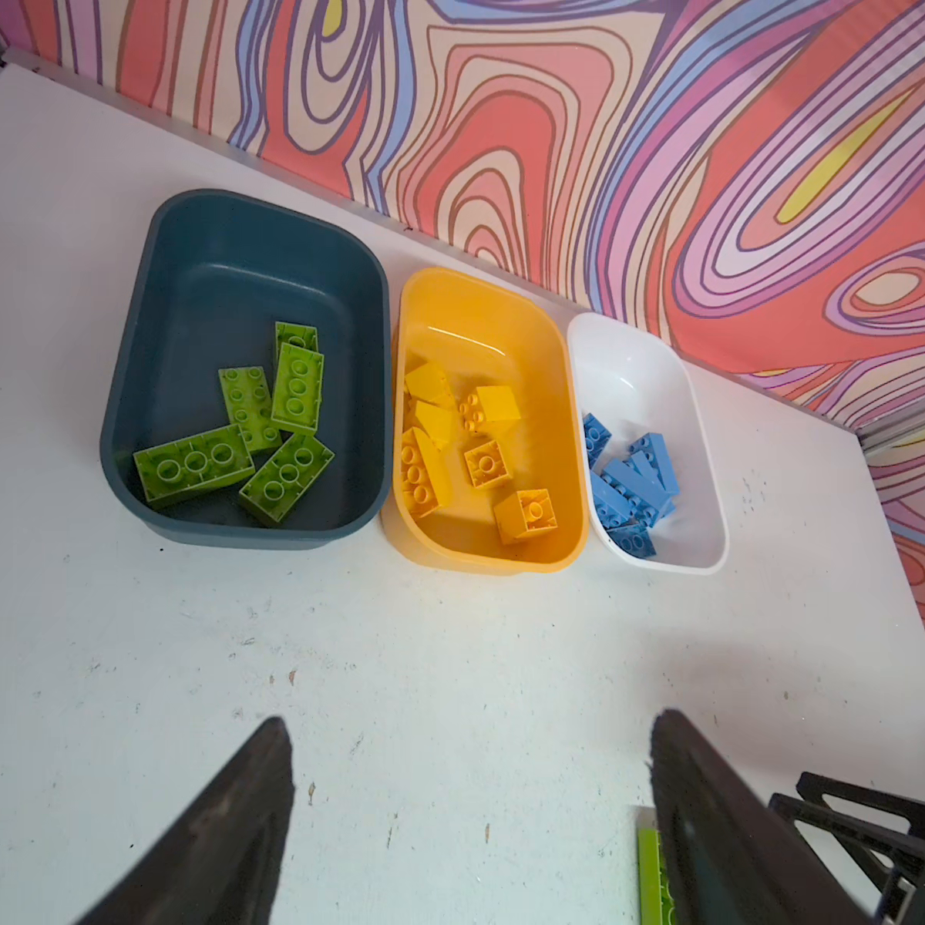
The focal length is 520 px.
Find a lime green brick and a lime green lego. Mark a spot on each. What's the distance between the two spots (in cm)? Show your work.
Lime green brick: pixel (242, 380), depth: about 38.7 cm
Lime green lego: pixel (196, 464), depth: about 34.5 cm
Offset across the image: about 5.9 cm
Depth offset = 38.7 - 34.5 = 4.2 cm
Straight-line distance = sqrt(offset across the image^2 + depth offset^2) = sqrt(5.9^2 + 4.2^2) = 7.2 cm
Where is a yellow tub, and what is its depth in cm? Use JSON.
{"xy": [473, 329], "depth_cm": 50.8}
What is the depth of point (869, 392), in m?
0.789
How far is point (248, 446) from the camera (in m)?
0.368
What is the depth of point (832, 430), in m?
0.791
